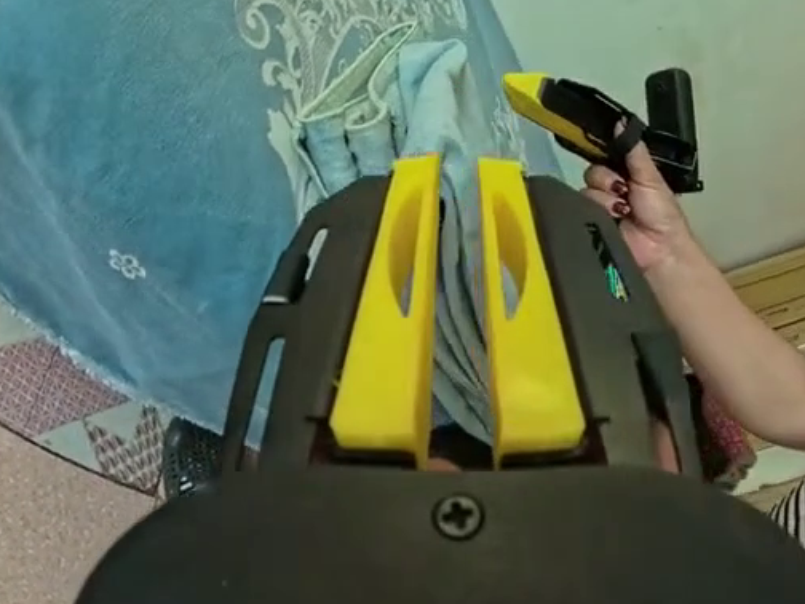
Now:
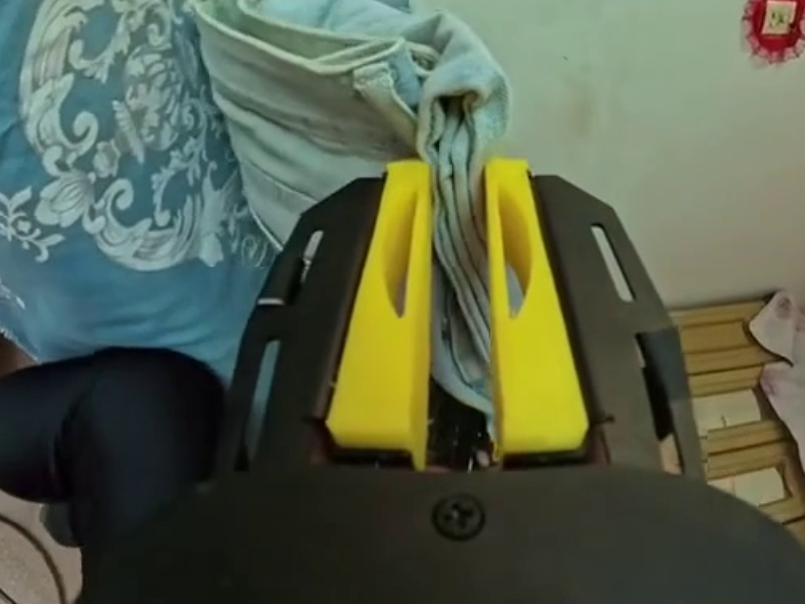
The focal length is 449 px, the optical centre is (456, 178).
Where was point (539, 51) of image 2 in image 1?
[636, 32]
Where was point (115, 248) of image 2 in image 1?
hidden
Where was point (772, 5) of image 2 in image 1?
out of view
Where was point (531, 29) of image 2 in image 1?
[622, 14]
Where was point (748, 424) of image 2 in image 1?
out of view
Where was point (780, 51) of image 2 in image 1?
out of view
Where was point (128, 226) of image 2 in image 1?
hidden
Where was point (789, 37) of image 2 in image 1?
out of view
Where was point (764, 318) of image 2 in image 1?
out of view
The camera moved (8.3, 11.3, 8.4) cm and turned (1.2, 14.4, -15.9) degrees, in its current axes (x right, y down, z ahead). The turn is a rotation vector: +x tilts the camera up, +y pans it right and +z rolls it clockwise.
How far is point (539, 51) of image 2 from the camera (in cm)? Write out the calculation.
Same point in image 1: (636, 32)
Lens distortion: too large to triangulate
Depth ≈ 168.4 cm
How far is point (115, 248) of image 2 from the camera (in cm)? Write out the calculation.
Same point in image 1: hidden, so can't triangulate
Depth ≈ 32.1 cm
